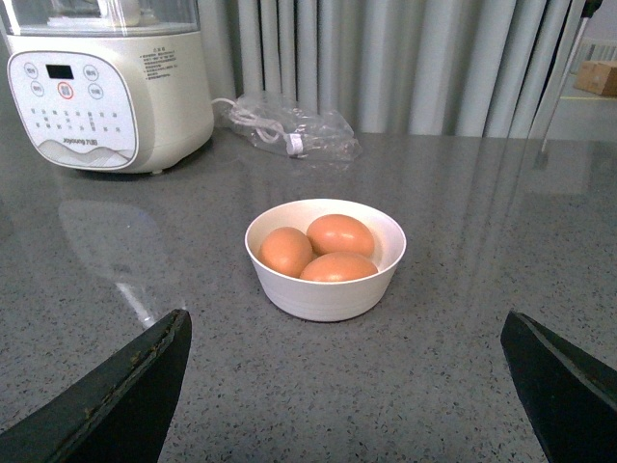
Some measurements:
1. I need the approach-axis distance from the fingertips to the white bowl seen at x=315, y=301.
Around 12.0 centimeters to go.
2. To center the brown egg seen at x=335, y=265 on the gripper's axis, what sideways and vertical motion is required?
In the gripper frame, pointing the fingers straight at the brown egg seen at x=335, y=265 calls for a shift of 0.9 centimeters right and 7.6 centimeters down.
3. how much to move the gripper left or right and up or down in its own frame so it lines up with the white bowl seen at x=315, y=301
It's 0.4 centimeters left and 9.2 centimeters down in the gripper's frame.
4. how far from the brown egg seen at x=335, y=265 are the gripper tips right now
Estimated at 15.8 centimeters.
